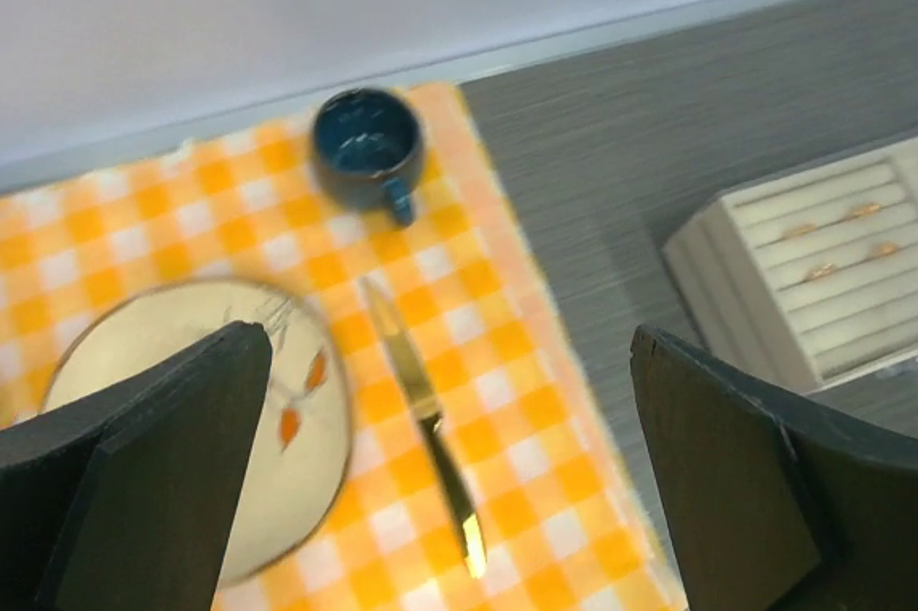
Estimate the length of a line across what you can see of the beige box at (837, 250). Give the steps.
Actual size ≈ 14.1 cm
Opposite edges: (813, 167), (872, 372)
Size in the image = √((872 − 813)² + (372 − 167)²) = 213 px
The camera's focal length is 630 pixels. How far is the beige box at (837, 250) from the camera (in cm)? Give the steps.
Distance from the camera = focal length × actual size / size in the image = 630 × 14.1 / 213 = 41.7 cm
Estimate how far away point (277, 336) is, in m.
0.439
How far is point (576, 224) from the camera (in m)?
0.505
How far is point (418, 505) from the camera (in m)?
0.415
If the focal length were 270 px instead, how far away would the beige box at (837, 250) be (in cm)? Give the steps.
Distance from the camera = focal length × actual size / size in the image = 270 × 14.1 / 213 = 17.9 cm
